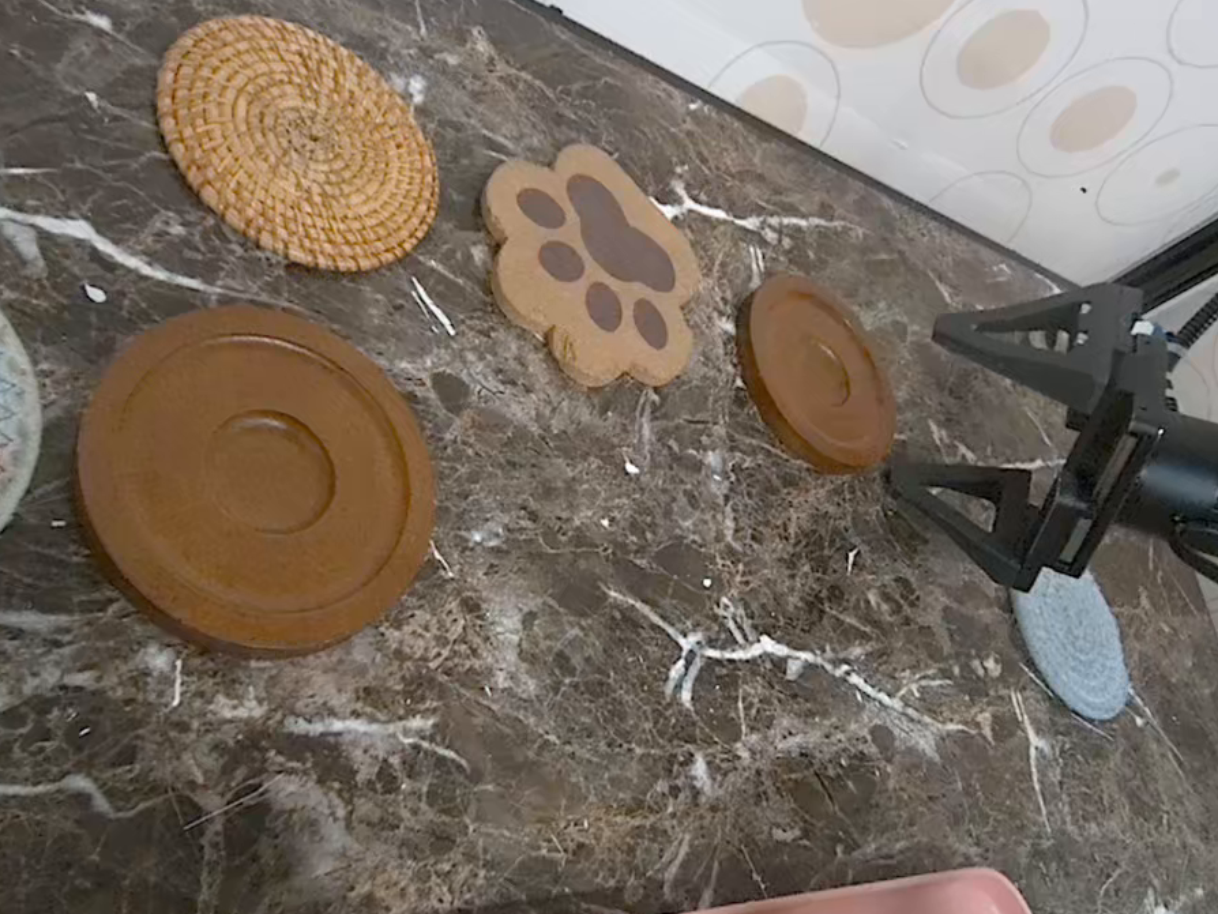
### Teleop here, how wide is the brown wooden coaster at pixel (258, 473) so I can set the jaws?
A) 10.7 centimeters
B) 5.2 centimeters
A

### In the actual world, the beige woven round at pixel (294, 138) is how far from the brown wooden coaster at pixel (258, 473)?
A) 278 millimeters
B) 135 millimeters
B

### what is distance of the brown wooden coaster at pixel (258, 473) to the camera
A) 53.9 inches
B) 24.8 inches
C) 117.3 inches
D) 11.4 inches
D

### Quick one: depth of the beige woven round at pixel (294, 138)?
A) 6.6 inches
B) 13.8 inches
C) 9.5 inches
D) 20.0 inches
B

